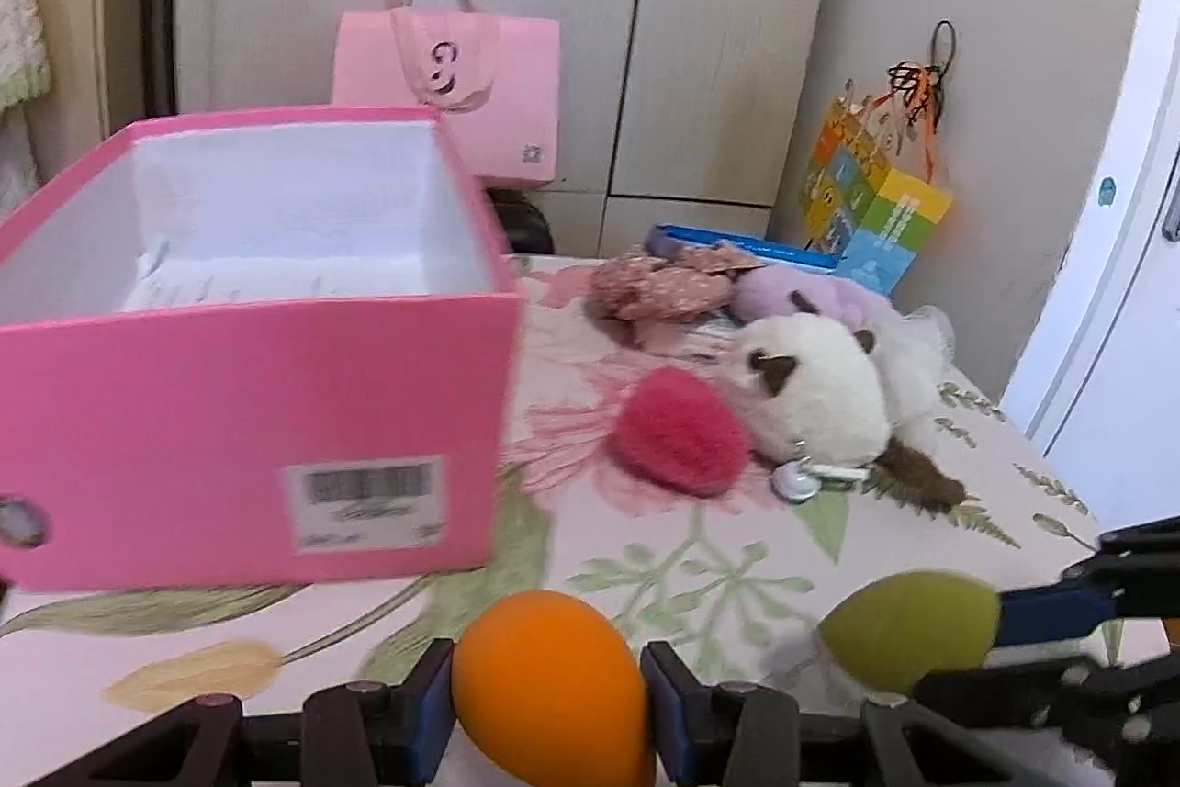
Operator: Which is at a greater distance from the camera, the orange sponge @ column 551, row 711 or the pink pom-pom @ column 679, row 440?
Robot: The pink pom-pom.
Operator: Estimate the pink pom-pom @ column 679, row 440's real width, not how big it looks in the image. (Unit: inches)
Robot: 2.4 inches.
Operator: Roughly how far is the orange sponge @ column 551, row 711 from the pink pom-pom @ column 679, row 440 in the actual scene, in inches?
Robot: 6.8 inches.
